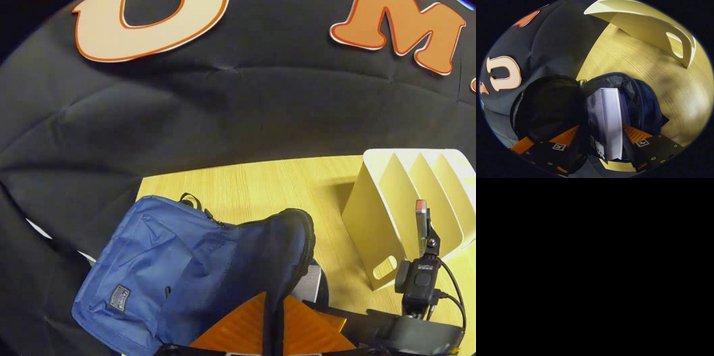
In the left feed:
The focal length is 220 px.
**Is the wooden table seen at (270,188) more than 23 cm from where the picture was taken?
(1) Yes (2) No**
(1) Yes

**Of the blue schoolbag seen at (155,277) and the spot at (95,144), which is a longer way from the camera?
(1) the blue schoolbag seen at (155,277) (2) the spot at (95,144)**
(2) the spot at (95,144)

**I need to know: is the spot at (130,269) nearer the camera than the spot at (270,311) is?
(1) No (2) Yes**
(1) No

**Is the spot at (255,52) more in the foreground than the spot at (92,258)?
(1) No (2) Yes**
(2) Yes

